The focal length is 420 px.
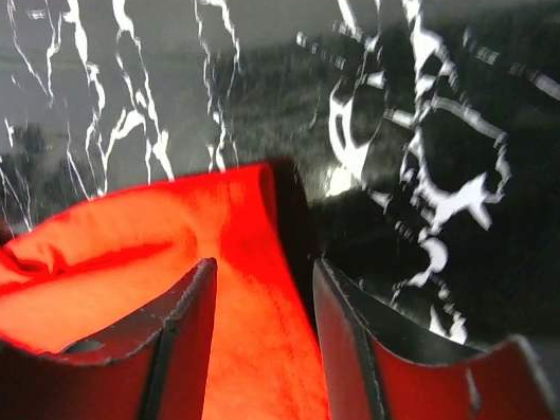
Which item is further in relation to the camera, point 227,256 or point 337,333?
point 227,256

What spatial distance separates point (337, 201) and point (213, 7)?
0.082 metres

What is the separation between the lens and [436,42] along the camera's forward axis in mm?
112

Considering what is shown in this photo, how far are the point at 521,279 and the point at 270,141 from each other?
0.295ft

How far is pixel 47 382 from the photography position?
4.1cm

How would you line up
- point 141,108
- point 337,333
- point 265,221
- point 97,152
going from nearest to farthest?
point 337,333 < point 265,221 < point 141,108 < point 97,152

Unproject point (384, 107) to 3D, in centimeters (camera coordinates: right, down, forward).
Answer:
(3.1, -3.1, 12.5)

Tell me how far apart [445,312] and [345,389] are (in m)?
0.056

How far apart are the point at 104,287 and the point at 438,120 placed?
0.586ft

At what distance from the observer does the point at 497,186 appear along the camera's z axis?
0.374 feet

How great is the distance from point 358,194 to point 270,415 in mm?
111

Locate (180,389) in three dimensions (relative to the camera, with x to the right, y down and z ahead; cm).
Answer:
(-2.1, 3.8, 8.7)

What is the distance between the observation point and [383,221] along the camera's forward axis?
0.135 meters

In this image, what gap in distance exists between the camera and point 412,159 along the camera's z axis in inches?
4.90

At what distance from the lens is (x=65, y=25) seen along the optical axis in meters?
0.195

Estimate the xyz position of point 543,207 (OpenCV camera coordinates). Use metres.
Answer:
(0.069, -0.001, 0.109)

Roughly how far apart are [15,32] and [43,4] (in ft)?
0.113

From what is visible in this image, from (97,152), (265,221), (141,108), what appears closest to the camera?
(265,221)

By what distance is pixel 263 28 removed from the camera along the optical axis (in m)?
0.139

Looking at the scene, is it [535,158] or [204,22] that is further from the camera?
[204,22]

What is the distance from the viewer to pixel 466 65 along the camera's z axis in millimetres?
110

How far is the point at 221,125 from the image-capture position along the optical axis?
0.160 metres
